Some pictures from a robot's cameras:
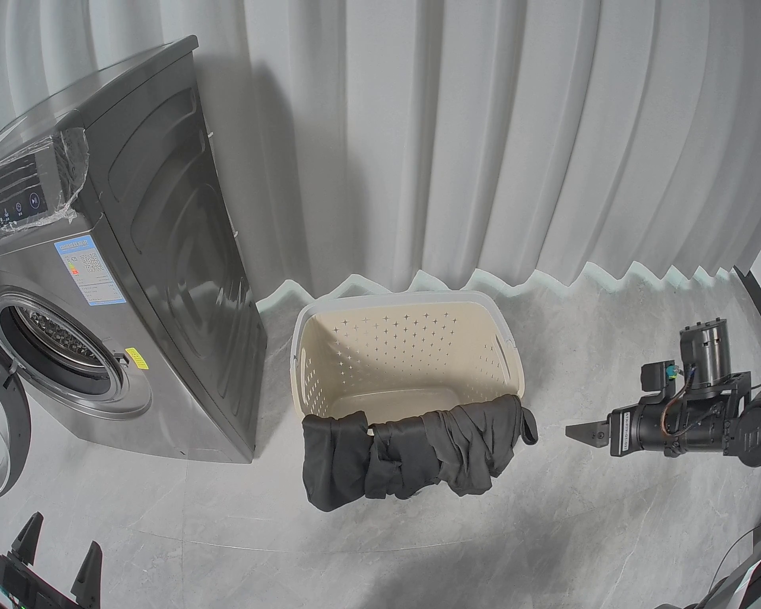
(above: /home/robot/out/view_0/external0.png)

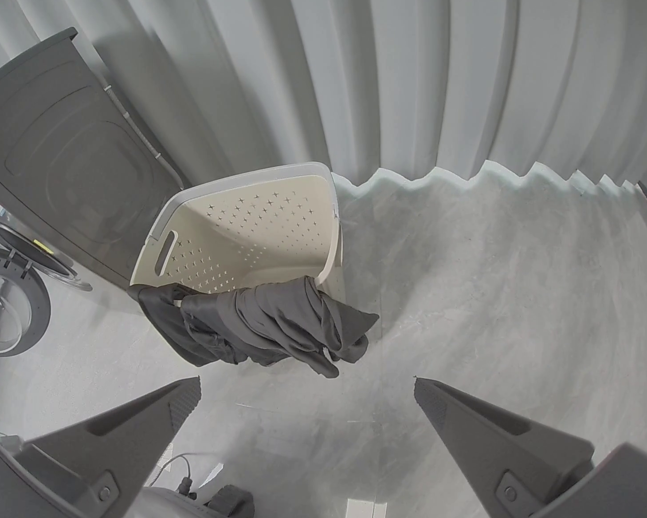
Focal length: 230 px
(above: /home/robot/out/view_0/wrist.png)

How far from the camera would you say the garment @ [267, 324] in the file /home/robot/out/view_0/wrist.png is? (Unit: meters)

0.302 m.

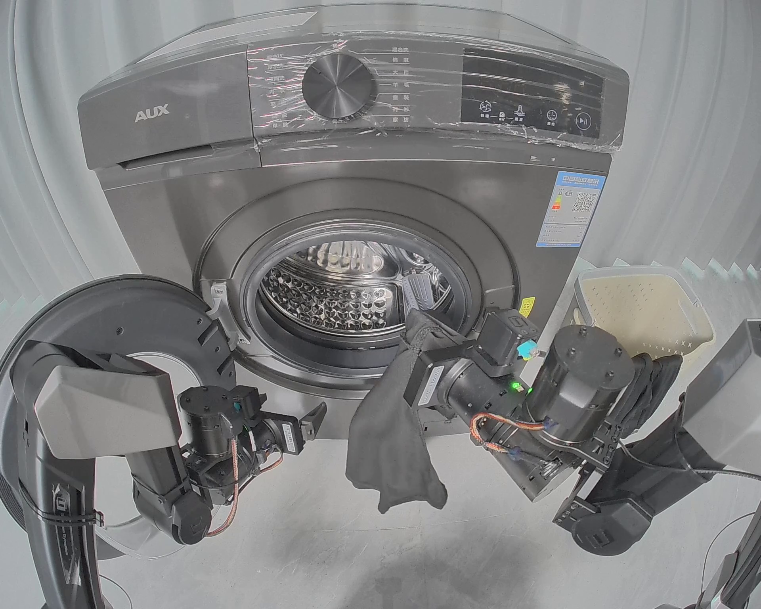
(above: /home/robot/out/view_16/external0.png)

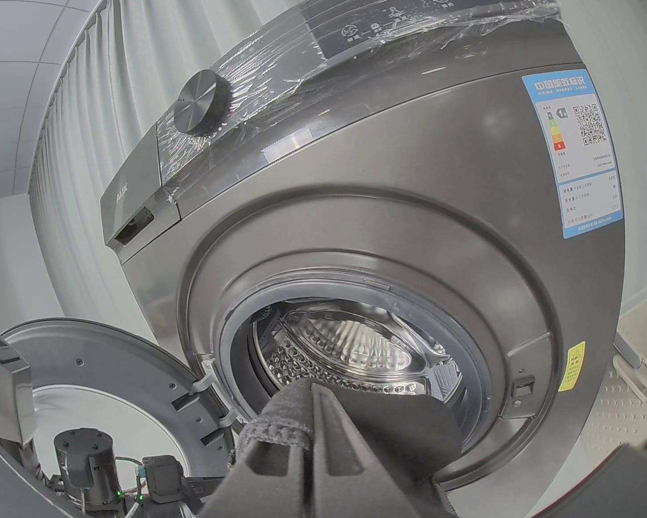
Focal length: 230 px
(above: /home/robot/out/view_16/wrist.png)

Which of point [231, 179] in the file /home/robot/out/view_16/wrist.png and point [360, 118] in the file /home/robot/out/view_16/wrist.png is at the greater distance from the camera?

Point [231, 179] in the file /home/robot/out/view_16/wrist.png.

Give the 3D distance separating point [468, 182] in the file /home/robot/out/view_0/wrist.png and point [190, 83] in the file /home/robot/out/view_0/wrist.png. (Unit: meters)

0.979 m.

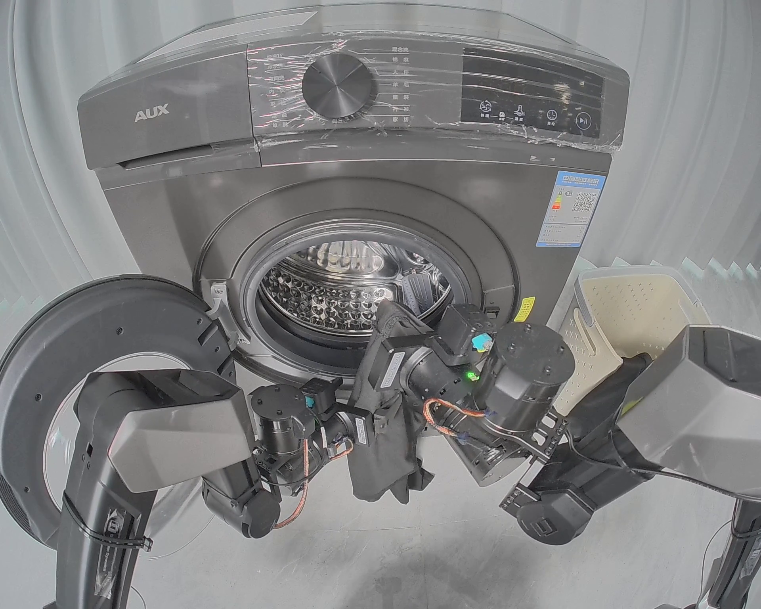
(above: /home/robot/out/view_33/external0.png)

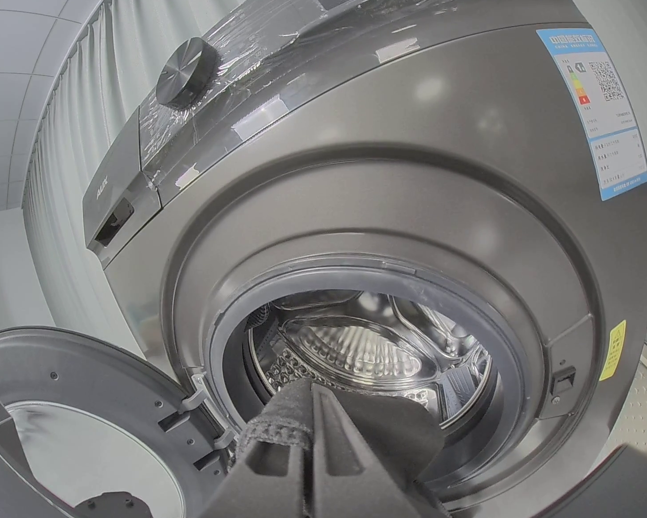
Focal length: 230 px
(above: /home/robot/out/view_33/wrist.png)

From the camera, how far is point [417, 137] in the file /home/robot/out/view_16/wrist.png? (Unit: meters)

0.136 m.

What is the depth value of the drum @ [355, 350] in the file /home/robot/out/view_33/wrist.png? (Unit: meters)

0.518 m.

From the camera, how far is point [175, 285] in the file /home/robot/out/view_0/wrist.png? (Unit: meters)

0.345 m.

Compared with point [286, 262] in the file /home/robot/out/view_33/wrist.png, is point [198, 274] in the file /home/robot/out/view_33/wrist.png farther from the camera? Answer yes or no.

Yes.

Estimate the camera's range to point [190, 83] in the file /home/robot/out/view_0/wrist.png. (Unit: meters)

0.495 m.

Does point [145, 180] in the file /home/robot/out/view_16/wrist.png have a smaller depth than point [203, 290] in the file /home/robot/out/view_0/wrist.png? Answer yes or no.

Yes.

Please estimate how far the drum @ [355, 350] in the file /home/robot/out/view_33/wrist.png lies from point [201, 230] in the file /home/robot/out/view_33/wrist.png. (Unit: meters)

0.451 m.

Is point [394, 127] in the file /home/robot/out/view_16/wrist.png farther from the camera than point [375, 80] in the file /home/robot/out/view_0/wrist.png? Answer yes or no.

No.

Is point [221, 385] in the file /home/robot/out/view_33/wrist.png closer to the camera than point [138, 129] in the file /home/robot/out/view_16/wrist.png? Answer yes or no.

Yes.

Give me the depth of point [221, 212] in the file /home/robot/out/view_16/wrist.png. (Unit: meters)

0.199 m.

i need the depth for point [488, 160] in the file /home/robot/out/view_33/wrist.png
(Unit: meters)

0.110 m.

